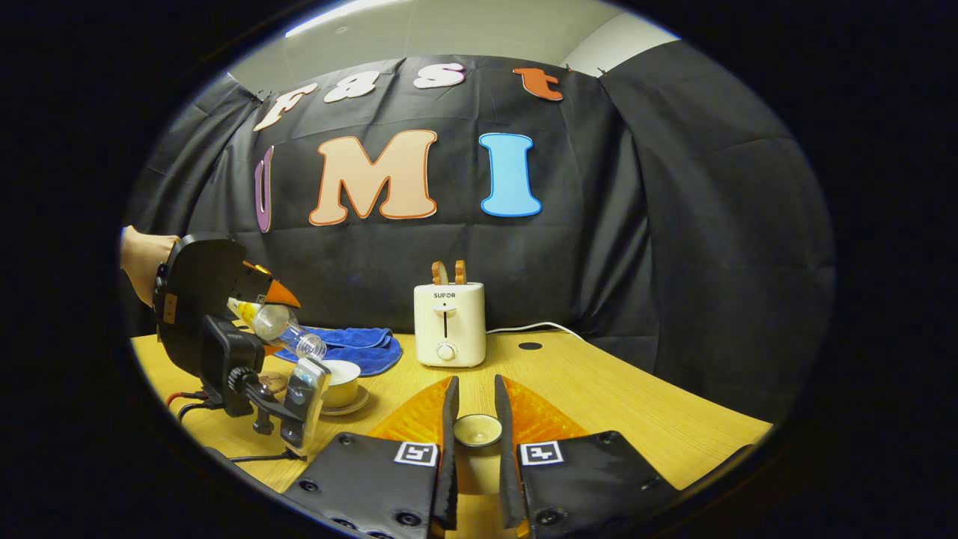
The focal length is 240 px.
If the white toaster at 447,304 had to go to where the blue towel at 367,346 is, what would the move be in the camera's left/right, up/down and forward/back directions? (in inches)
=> left: 7.6 in, then down: 4.9 in, then forward: 2.1 in
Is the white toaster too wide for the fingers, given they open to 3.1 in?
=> yep
